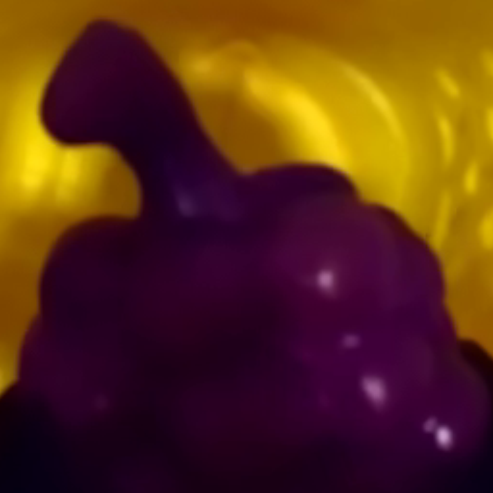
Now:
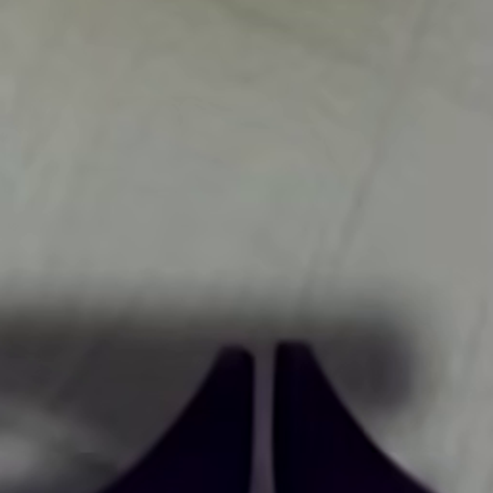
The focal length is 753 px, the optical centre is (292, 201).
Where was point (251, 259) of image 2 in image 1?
out of view
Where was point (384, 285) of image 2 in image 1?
out of view
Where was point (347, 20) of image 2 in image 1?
out of view
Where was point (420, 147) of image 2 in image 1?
out of view
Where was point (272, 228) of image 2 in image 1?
out of view
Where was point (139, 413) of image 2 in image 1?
out of view
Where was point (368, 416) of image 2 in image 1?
out of view
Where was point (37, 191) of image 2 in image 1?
out of view
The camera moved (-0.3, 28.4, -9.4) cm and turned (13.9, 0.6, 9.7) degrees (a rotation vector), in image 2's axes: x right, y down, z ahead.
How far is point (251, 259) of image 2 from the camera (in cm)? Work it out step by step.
Match in image 1: out of view, so can't triangulate
Depth by eye ~ 24.8 cm
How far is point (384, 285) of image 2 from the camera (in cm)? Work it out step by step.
Match in image 1: out of view, so can't triangulate
Depth by eye ~ 25.5 cm
